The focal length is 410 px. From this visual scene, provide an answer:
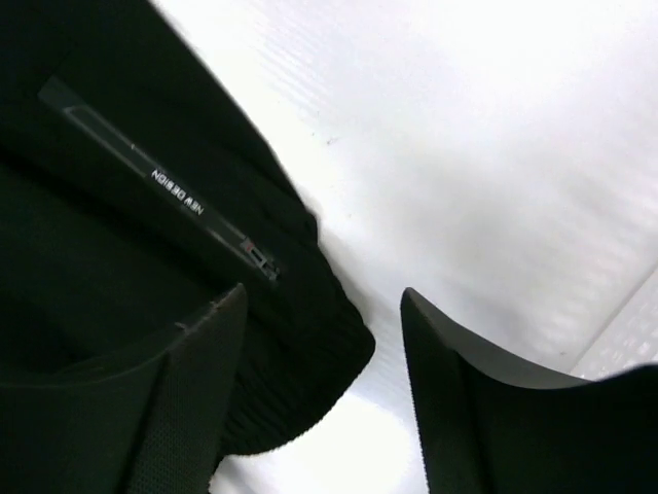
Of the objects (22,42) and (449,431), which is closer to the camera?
(449,431)

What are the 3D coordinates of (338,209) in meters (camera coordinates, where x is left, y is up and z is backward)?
(0.000, 0.020, -0.230)

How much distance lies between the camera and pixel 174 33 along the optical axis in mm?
210

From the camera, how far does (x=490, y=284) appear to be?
0.239 metres

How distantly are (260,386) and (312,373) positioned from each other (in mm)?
29

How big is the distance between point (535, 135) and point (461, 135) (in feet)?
0.140

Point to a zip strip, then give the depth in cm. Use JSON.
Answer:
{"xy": [154, 170], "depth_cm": 22.0}

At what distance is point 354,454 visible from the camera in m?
0.255

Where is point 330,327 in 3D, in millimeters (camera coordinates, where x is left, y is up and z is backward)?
(4, -48, -232)

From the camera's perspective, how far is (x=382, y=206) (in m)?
0.231

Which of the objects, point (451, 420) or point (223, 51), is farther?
point (223, 51)

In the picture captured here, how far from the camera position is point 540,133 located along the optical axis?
22.7 cm

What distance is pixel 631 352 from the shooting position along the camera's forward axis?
24.1 cm

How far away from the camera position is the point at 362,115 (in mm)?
222

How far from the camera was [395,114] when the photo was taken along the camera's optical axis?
0.223 m

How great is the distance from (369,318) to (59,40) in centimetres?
22.5

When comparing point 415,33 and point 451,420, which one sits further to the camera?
point 415,33

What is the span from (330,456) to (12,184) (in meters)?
0.239
